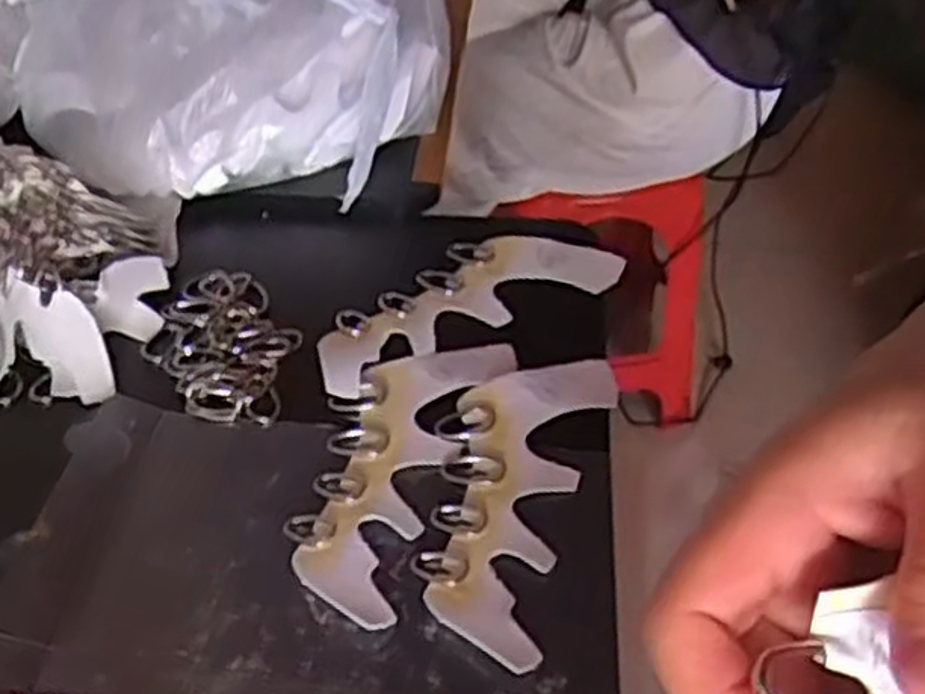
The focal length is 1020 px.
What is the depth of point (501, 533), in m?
0.524
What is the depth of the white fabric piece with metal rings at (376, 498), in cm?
54.3
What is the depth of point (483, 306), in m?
0.627
